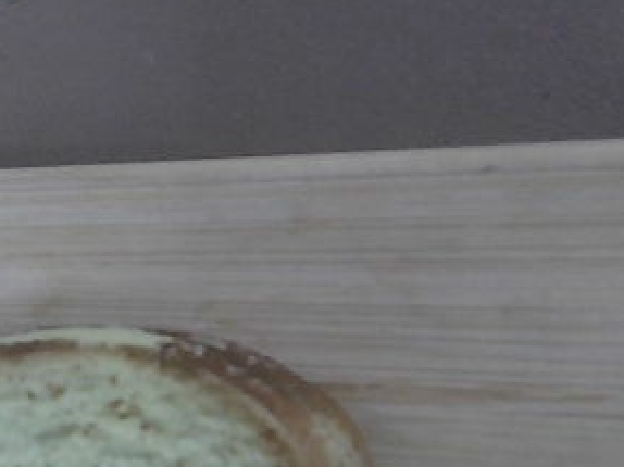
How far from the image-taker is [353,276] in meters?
0.167

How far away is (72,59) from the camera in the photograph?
0.661ft

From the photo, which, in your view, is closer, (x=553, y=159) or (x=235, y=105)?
(x=553, y=159)

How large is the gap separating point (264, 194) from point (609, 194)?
55 mm

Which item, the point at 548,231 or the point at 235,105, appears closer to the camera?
the point at 548,231

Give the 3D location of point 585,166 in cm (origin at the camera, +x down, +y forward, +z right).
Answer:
(-1.0, 15.8, 4.2)

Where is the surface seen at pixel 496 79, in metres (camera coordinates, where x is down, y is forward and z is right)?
(-0.026, 0.178, 0.032)

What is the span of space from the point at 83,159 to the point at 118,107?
0.013m

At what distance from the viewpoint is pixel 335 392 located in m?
0.168

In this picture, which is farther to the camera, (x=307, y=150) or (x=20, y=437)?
(x=307, y=150)

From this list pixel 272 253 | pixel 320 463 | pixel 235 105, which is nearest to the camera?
pixel 320 463

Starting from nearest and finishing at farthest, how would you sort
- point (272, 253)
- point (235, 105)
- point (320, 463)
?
1. point (320, 463)
2. point (272, 253)
3. point (235, 105)

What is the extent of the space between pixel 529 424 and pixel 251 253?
0.054 meters

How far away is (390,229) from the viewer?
16.6 centimetres

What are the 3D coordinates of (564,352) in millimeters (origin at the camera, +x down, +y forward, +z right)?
(19, 158, 39)

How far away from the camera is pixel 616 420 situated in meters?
0.156

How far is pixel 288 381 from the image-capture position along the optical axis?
0.527 feet

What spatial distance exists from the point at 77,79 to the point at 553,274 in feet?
0.333

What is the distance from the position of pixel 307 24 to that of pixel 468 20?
1.14 inches

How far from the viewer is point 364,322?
167mm

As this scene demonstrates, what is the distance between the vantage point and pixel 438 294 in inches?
6.43

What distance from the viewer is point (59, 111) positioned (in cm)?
20.2

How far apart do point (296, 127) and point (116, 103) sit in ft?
0.124
